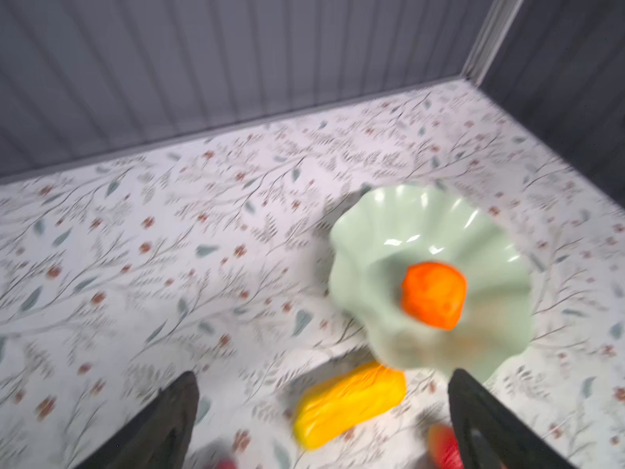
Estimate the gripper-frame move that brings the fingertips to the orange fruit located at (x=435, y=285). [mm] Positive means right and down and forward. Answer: [121, 82, 161]
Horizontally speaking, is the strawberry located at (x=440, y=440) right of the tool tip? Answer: yes
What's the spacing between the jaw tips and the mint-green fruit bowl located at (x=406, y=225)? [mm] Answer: 303
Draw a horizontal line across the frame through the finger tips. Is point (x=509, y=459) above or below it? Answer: below
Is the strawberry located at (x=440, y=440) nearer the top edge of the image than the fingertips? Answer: no
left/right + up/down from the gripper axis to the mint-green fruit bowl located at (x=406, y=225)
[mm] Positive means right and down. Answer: [121, 67]
